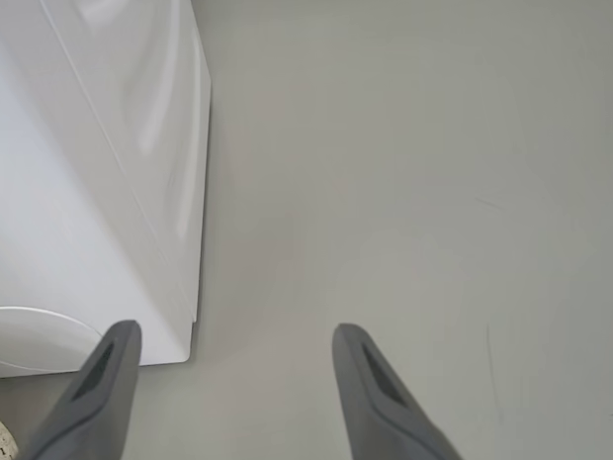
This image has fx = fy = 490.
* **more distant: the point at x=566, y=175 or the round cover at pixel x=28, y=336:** The point at x=566, y=175.
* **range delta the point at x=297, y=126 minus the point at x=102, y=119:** 31.2 cm.
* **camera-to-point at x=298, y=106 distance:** 58.8 cm.
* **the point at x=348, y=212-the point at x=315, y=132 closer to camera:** The point at x=348, y=212.
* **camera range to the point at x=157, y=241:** 31.6 cm.
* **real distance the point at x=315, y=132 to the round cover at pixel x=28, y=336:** 36.6 cm.
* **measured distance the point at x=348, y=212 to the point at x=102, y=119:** 26.5 cm.
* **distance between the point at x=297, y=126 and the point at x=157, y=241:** 28.9 cm.
